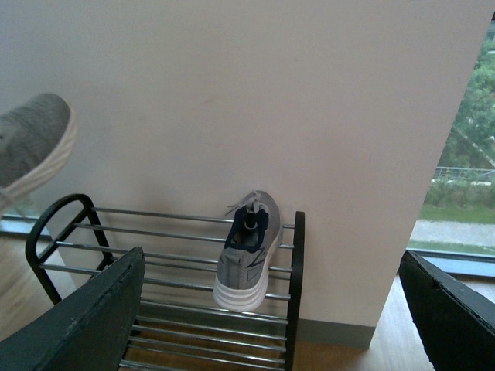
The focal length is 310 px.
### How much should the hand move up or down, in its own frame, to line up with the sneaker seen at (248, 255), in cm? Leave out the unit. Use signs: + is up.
-23.1

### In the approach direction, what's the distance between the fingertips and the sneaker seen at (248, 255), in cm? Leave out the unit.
25.7

